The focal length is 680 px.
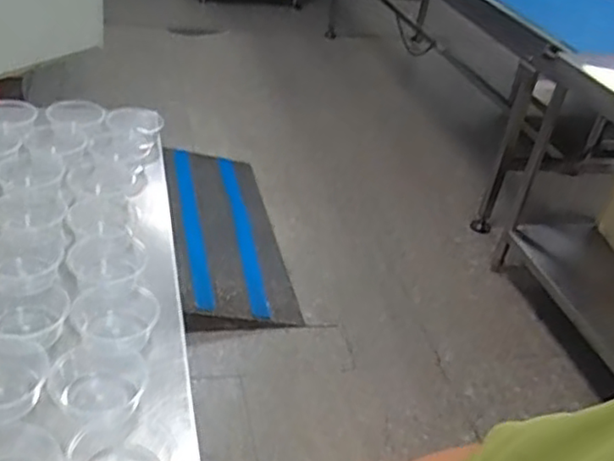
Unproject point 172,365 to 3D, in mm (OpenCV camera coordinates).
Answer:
(-160, 161, 798)

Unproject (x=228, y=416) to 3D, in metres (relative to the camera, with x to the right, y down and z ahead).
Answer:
(-0.198, 0.467, 1.690)

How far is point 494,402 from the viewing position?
197.6cm

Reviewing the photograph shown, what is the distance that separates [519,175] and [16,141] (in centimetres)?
186.1

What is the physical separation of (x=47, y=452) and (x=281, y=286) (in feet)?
4.732

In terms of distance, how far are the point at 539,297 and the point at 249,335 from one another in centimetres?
89.7

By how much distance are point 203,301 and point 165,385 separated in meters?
1.182

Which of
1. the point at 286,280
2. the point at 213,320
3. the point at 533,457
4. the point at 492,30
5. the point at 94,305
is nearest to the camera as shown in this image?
the point at 533,457

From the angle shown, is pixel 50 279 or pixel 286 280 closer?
pixel 50 279

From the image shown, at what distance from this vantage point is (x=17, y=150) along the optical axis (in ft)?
3.598

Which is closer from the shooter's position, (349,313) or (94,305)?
(94,305)

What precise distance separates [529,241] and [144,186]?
153.2 centimetres

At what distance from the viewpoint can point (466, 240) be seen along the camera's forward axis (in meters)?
2.542

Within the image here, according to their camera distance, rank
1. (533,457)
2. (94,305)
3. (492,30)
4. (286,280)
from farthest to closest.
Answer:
(492,30) → (286,280) → (94,305) → (533,457)

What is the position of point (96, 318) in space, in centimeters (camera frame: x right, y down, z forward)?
(-26.3, 11.0, 83.3)

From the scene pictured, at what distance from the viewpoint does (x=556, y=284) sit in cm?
204.1

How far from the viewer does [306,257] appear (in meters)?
2.113

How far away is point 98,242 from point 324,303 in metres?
1.213

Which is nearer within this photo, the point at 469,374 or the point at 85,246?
the point at 85,246

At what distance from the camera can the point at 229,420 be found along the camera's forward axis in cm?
167.8

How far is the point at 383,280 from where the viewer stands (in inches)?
83.54

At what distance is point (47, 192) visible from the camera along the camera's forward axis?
1.021m

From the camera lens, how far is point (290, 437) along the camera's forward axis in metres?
1.709
